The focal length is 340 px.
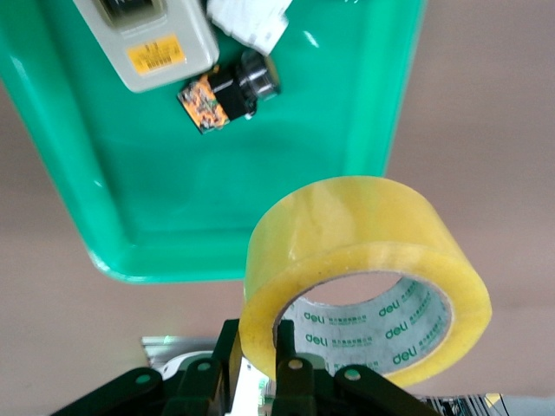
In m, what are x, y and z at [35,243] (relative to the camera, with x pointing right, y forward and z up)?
(-0.252, 0.342, -0.032)

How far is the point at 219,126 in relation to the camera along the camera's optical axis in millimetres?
244

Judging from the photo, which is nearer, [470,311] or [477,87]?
[470,311]

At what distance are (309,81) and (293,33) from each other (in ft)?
0.116

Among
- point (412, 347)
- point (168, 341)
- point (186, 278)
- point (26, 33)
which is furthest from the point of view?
point (168, 341)

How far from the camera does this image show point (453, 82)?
262 millimetres

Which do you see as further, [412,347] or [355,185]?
[412,347]

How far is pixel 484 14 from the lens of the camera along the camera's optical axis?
0.233m

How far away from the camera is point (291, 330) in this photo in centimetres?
14.8

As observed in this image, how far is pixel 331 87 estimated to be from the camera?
0.257m

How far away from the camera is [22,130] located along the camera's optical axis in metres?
0.265

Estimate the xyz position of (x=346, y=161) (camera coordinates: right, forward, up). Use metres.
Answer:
(0.059, 0.301, 0.045)

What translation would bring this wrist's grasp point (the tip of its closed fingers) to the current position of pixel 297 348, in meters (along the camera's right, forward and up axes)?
(0.020, 0.015, -0.011)

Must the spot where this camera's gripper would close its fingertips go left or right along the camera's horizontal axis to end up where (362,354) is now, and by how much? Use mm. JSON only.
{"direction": "right", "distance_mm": 55}

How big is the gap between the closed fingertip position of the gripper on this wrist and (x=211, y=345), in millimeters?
366

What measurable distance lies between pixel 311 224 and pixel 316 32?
162mm

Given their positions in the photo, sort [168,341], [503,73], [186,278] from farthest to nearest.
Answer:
[168,341]
[186,278]
[503,73]

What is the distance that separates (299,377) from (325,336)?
0.285 ft

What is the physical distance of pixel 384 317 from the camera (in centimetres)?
19.3

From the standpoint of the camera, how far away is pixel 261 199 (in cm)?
32.3

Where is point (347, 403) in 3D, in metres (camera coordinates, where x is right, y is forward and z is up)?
(0.021, 0.104, -0.060)

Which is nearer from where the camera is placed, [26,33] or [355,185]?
[355,185]

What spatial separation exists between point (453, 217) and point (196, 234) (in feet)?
0.891

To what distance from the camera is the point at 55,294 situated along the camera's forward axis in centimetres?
39.5

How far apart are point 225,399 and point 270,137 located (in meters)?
0.205

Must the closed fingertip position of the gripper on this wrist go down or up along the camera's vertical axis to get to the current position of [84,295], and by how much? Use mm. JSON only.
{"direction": "down", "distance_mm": 39}

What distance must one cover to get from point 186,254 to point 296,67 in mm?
215
